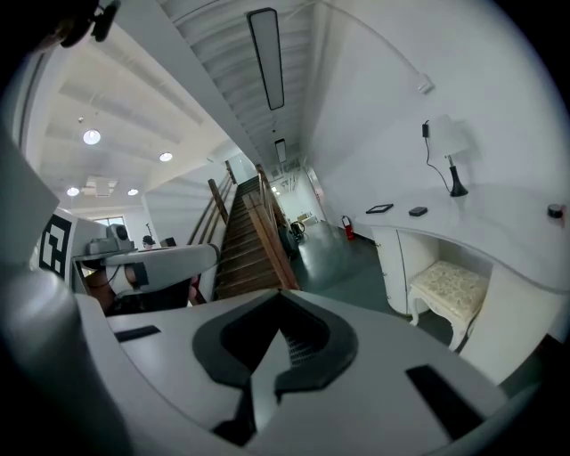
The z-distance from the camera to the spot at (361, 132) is 1.05 m.
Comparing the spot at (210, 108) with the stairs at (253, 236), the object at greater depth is the stairs at (253, 236).
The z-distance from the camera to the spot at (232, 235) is 3.02 m.
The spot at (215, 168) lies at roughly 4.35 m from the camera.
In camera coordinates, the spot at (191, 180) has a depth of 2.76 m.
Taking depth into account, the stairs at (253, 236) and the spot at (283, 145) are 2.02 m apart.
